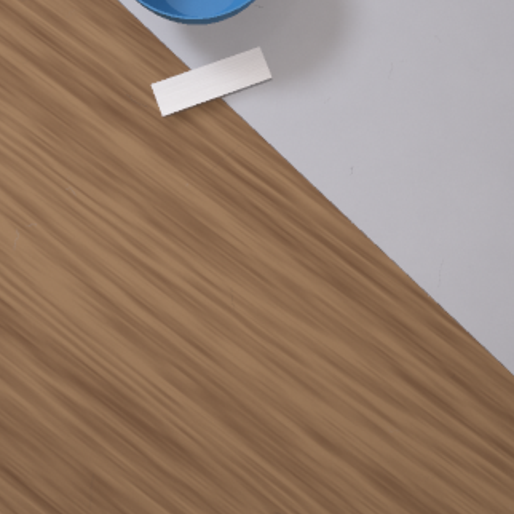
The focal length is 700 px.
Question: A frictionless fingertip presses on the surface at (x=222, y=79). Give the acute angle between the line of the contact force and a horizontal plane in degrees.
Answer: 90

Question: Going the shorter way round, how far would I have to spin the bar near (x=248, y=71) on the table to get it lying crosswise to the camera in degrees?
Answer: 21

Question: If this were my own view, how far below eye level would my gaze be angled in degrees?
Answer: 83

